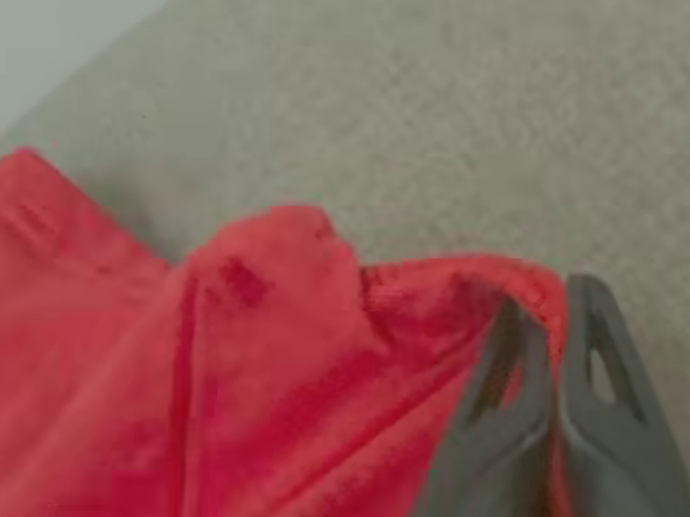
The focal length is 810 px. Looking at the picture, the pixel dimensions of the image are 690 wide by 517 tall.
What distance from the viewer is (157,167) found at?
257 millimetres

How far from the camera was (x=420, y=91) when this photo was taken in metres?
0.204

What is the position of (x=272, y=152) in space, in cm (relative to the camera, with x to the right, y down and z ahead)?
(-1.7, -2.8, 22.6)

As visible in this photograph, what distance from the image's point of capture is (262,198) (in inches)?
8.52

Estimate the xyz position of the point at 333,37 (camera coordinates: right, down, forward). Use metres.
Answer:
(-0.002, -0.063, 0.241)

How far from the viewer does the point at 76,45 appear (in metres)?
0.491

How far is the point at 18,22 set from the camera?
1.563ft

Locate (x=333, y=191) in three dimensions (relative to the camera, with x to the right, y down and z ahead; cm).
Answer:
(-0.2, -1.6, 20.2)

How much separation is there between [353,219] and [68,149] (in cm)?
14.8

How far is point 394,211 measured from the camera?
0.613 feet

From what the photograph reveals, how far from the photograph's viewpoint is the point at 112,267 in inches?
8.89

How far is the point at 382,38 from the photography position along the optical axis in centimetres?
22.6

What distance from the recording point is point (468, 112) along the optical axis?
19.0cm
